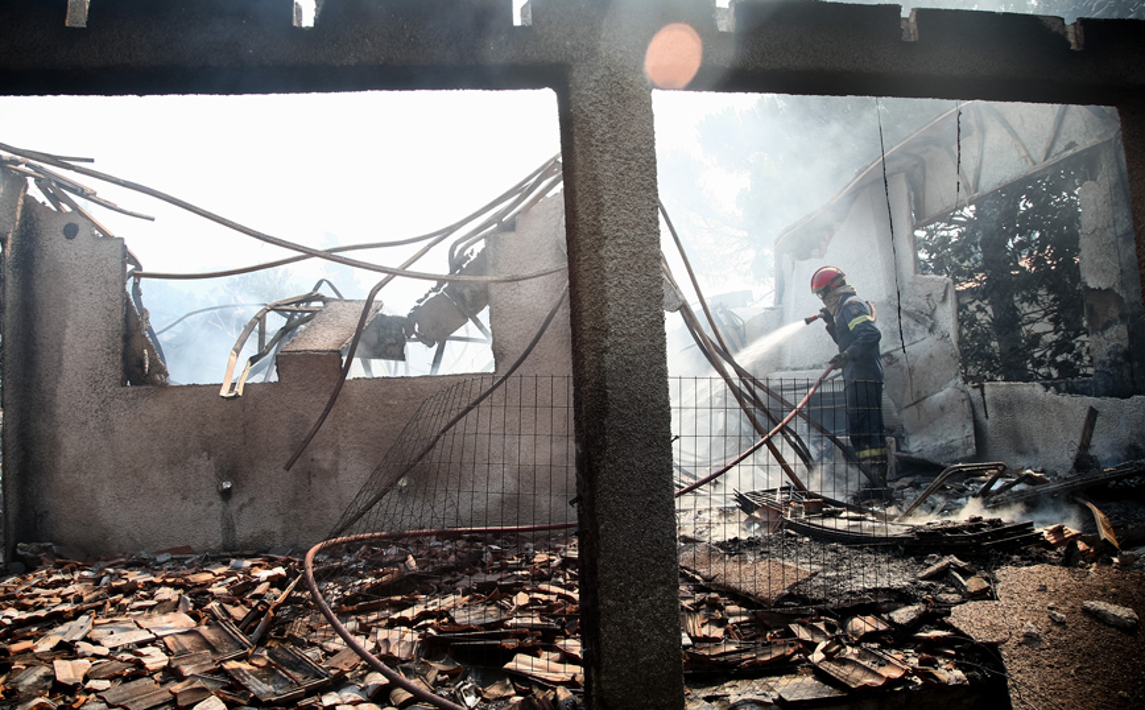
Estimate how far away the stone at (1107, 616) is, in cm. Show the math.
Edge pixels: (1082, 608), (1138, 621)
Actual span ≈ 30.8 cm
Apparent span = √((1138 - 1082)² + (621 - 608)²) = 57 px
Focal length ≈ 610 px
Distance = focal length × actual span / apparent span = 610 × 30.8 / 57 = 329.6 cm
